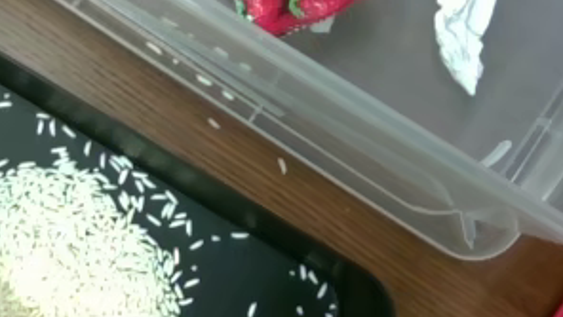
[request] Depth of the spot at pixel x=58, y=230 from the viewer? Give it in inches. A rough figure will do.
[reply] The depth is 9 inches.
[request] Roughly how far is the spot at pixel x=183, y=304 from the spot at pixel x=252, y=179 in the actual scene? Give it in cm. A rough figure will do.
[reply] The distance is about 6 centimetres.
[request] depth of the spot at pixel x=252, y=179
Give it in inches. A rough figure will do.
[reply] 10 inches, roughly.
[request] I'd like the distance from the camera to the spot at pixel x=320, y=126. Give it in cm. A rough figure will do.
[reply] I'd estimate 26 centimetres.
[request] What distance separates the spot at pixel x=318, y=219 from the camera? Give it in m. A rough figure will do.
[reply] Roughly 0.26 metres from the viewpoint.
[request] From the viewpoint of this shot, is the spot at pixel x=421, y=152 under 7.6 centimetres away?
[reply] nope
